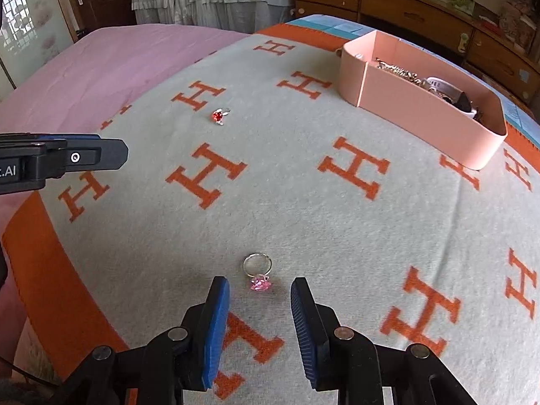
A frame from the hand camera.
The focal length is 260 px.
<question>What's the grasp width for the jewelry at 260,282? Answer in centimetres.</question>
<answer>1.5</answer>
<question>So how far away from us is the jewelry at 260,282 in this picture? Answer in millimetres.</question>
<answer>138</answer>
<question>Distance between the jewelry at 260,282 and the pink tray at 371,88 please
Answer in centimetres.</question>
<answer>19.0</answer>
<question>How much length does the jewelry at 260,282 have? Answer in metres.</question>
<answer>0.023</answer>
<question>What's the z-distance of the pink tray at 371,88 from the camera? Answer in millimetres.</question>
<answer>190</answer>
